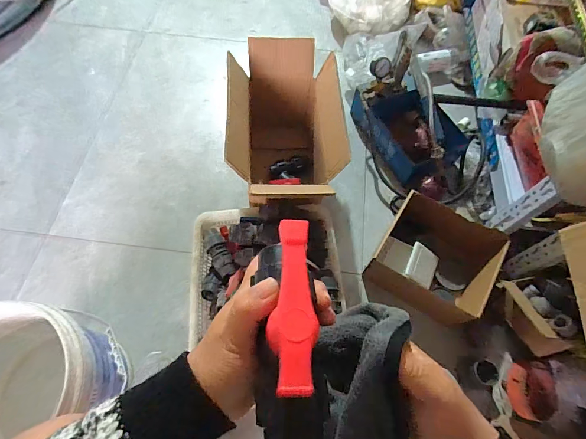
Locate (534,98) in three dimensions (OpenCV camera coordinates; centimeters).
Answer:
(56.7, -28.5, 77.9)

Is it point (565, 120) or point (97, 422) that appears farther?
point (565, 120)

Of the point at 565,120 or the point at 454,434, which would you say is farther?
the point at 565,120

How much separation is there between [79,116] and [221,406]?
1.14m

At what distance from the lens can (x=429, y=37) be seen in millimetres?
1148

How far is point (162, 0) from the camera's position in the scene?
4.378 feet

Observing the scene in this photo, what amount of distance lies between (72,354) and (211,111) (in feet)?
2.60

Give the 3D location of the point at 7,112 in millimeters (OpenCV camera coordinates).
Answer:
(-899, -336, 1048)

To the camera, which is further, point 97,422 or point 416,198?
point 416,198

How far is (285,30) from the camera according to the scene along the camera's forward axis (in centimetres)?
118.1

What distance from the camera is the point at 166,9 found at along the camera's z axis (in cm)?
130.2

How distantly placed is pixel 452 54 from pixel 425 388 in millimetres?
1195

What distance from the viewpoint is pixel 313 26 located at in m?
1.21

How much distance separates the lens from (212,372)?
22.3 centimetres

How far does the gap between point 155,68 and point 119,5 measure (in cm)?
42.4

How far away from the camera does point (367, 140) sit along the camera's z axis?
98.0cm

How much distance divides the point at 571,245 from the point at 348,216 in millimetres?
488

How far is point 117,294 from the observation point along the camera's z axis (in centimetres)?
78.9

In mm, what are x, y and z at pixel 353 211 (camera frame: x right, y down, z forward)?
(166, -22, 913)

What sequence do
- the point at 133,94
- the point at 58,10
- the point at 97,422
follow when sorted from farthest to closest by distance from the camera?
the point at 58,10
the point at 133,94
the point at 97,422

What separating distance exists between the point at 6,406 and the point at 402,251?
2.856ft

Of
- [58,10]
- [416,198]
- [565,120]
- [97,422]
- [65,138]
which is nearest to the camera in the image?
[97,422]

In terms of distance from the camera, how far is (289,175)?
903 millimetres
